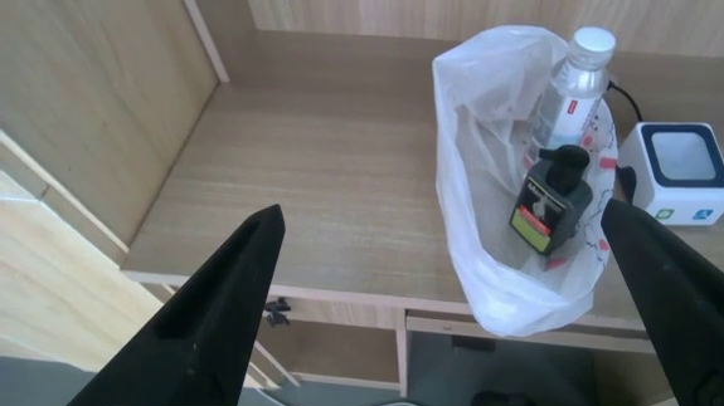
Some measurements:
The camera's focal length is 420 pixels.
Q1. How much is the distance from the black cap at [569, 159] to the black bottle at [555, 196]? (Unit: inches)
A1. 1.6 inches

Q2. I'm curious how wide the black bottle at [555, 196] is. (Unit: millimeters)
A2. 63 millimeters

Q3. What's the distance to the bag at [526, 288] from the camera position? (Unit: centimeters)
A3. 35.4 centimeters

